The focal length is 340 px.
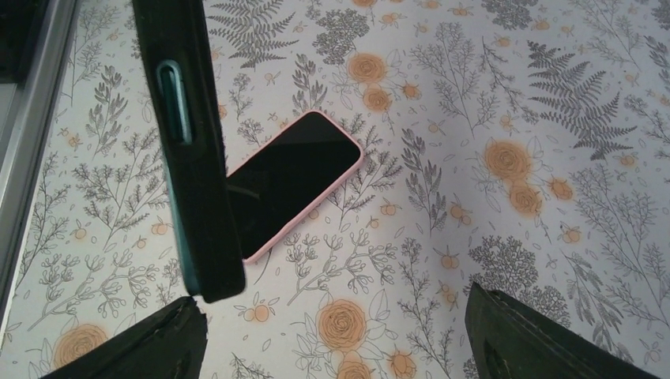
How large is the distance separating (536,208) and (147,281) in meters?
0.350

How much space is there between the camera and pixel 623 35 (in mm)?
393

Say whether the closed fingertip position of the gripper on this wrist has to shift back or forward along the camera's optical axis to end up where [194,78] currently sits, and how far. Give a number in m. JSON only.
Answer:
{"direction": "back", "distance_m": 0.017}

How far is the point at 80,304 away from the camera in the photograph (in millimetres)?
272

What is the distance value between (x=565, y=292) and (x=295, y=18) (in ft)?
1.271

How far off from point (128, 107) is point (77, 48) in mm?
103

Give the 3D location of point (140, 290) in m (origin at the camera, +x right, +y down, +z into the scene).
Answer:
(-0.162, 0.081, 0.277)

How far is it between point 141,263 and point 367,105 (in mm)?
255

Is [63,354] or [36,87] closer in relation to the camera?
[63,354]

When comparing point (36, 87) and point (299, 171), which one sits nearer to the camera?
point (299, 171)

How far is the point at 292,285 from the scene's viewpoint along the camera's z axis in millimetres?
283

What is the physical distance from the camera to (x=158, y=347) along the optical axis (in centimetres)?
7.3

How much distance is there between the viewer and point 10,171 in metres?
0.310

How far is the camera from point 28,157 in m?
0.317

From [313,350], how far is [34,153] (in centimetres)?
31.7

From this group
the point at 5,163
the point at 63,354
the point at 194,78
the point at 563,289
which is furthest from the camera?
the point at 5,163

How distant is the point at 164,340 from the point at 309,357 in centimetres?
21.1

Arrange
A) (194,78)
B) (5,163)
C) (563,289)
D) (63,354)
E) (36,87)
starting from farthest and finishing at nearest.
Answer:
(36,87), (5,163), (563,289), (63,354), (194,78)

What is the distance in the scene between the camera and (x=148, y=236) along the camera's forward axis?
0.294 metres

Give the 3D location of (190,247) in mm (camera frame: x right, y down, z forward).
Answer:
(-35, 13, 81)

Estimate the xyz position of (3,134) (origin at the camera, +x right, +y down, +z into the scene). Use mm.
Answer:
(-320, -56, 323)

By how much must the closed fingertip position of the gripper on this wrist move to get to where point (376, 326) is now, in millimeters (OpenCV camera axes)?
(30, 74, 178)

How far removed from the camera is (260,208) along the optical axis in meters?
0.294

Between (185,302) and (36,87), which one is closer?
(185,302)

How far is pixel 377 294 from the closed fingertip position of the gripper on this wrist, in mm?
196

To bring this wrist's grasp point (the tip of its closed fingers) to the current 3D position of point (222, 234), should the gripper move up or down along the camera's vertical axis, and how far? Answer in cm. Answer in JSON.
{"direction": "up", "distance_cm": 2.3}

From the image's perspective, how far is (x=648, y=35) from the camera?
0.395 meters
